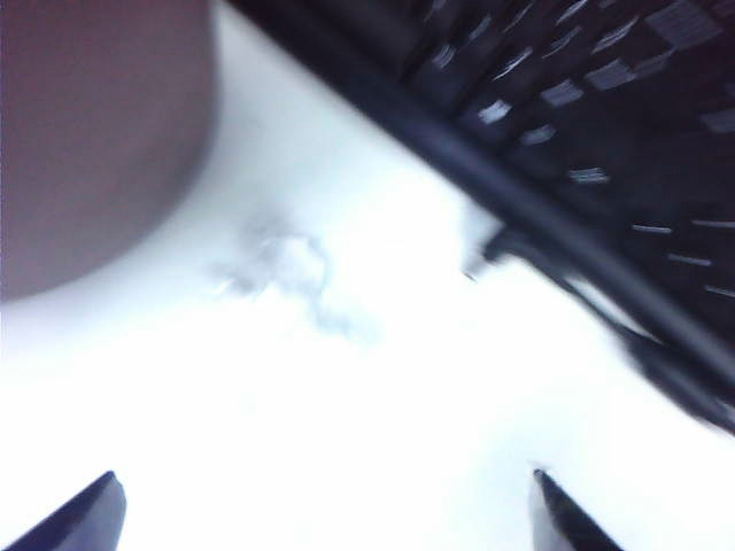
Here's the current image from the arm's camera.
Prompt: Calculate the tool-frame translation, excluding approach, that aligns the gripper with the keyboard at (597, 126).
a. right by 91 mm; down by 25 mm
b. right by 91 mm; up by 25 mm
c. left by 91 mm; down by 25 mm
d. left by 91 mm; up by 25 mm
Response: b

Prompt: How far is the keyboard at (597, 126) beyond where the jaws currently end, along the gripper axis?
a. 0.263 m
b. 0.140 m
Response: b

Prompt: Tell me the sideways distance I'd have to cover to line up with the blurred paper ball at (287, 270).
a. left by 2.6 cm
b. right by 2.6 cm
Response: a

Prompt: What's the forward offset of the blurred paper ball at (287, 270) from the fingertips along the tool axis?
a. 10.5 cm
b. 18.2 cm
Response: a

